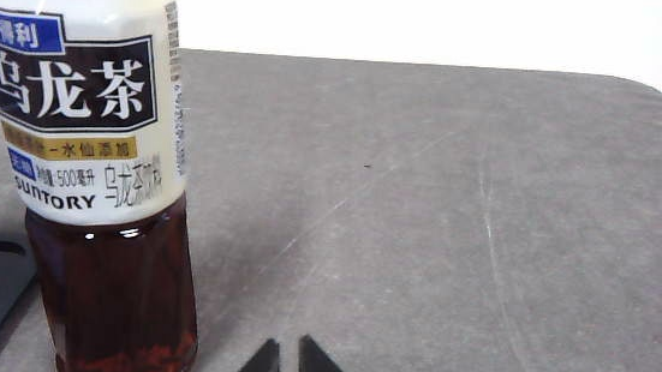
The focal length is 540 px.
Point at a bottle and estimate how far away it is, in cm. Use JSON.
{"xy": [76, 17], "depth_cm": 14.9}
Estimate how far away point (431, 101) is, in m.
0.59
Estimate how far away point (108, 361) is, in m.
0.23
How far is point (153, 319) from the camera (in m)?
0.22
